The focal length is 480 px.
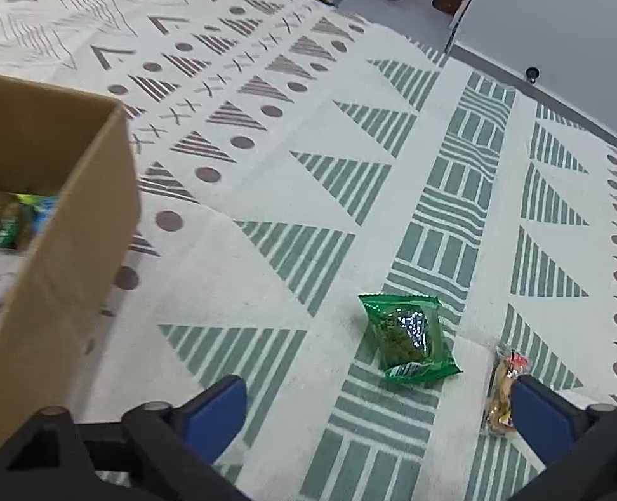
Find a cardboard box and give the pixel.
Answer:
(61,252)

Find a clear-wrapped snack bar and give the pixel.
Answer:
[503, 388]

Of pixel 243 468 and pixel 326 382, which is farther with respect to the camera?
pixel 326 382

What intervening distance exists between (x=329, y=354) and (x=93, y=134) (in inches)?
6.62

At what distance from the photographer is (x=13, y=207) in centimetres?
23.5

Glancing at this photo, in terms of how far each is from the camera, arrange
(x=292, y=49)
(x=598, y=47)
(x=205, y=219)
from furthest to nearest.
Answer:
1. (x=598, y=47)
2. (x=292, y=49)
3. (x=205, y=219)

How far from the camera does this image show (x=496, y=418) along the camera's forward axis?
0.24m

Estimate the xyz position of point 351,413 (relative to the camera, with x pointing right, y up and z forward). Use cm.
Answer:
(2.1, -8.5, 23.8)

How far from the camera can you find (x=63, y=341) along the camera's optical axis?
172mm

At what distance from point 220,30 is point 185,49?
0.05 metres

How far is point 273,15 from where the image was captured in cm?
46.3

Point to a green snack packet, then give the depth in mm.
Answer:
[409,338], 240 mm

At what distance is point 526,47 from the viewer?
4.241 feet

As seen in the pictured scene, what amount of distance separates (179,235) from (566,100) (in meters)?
1.48

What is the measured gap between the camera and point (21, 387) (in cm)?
14.0

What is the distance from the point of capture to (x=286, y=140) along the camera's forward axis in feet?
1.15

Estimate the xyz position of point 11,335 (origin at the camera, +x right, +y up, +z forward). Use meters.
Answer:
(-0.100, -0.026, 0.132)

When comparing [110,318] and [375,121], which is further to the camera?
[375,121]

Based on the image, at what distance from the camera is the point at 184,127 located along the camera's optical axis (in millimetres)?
339

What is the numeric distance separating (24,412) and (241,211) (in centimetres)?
18.7

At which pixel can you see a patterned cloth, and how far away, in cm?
(322, 201), 32.2 cm
